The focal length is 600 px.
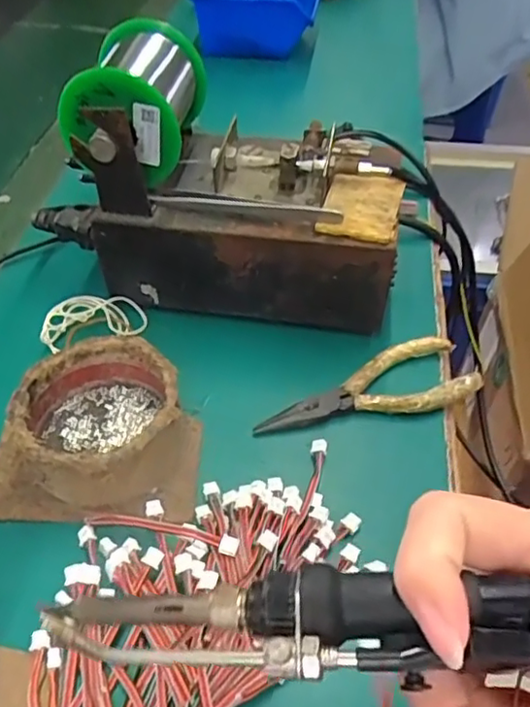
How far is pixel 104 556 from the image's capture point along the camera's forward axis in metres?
0.277

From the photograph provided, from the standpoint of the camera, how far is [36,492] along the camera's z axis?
0.990ft

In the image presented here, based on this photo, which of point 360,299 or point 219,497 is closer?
point 219,497

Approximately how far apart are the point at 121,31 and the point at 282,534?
0.307 m

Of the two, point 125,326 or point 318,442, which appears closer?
point 318,442

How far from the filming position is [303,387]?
0.415 metres

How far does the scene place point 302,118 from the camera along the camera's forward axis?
29.87 inches

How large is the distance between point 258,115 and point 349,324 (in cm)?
46.8

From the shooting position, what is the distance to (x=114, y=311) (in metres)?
0.396

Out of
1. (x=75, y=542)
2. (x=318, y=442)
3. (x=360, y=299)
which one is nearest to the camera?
(x=75, y=542)

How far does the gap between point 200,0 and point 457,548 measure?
658 mm

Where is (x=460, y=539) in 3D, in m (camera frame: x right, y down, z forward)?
(0.050, 0.047, 0.154)

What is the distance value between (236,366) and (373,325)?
9.6cm

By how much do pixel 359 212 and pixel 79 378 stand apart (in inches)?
7.35

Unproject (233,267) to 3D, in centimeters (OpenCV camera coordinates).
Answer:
(-1.9, -5.1, 36.1)

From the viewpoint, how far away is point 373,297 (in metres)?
0.363

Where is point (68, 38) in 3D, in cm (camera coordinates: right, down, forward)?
(-25.0, -40.0, 77.2)

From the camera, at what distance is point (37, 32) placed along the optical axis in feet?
2.603

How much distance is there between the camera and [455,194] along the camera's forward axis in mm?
1239

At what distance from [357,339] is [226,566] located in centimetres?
17.8

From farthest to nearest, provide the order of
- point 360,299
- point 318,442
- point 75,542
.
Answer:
point 360,299 → point 318,442 → point 75,542

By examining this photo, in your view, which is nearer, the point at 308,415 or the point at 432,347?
the point at 308,415

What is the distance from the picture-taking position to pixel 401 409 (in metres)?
0.340
